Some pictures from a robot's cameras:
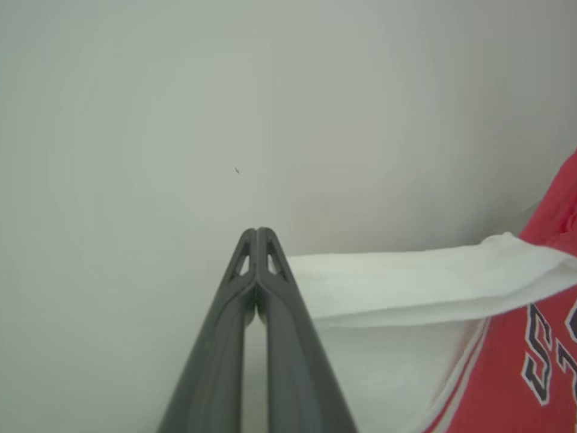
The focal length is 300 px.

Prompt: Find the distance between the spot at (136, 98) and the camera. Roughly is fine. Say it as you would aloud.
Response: Thirty-two centimetres.

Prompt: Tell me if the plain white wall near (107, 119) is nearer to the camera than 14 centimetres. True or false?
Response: False.

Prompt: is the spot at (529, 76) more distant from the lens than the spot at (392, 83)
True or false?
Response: True.

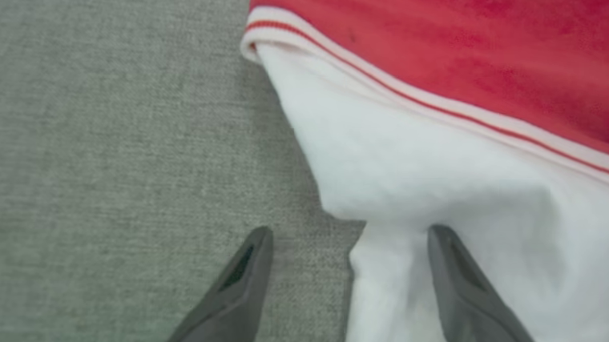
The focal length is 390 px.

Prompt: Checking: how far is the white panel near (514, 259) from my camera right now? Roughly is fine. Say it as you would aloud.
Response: Nine centimetres.

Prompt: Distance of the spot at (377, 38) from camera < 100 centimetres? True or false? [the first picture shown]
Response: True.

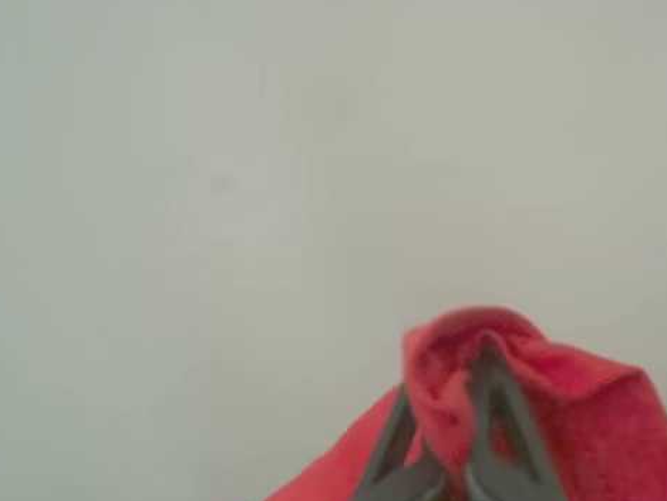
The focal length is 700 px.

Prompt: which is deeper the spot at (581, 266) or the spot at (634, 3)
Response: The spot at (581, 266).

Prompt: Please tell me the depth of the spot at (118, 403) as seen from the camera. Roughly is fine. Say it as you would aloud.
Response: Fifty-seven centimetres.

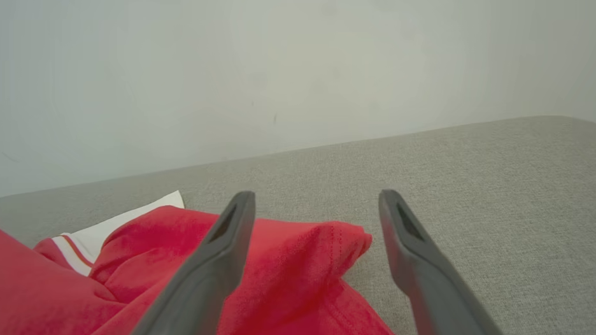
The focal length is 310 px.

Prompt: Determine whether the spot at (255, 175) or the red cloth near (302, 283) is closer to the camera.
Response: The red cloth near (302, 283).

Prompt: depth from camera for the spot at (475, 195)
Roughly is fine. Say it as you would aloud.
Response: Twenty-six centimetres.

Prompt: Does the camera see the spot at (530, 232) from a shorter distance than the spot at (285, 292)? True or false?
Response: False.

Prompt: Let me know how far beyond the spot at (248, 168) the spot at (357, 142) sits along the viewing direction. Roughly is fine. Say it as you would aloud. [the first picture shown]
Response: Seven centimetres.

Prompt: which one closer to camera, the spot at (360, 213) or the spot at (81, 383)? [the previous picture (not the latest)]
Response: The spot at (360, 213).

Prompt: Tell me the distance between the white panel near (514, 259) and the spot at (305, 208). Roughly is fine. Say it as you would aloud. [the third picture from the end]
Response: Five centimetres.

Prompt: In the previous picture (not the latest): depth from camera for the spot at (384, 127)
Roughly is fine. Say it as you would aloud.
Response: Thirty-eight centimetres.

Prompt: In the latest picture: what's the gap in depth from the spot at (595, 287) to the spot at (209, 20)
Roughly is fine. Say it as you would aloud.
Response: Thirty-three centimetres.

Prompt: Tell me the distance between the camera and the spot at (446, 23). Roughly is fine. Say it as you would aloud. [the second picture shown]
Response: Fourteen centimetres.

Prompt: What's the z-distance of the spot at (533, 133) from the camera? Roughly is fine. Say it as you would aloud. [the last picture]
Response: Thirty-four centimetres.

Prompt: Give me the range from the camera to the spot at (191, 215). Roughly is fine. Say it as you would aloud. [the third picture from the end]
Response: Ten centimetres.

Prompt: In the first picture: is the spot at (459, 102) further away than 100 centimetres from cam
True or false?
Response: False.

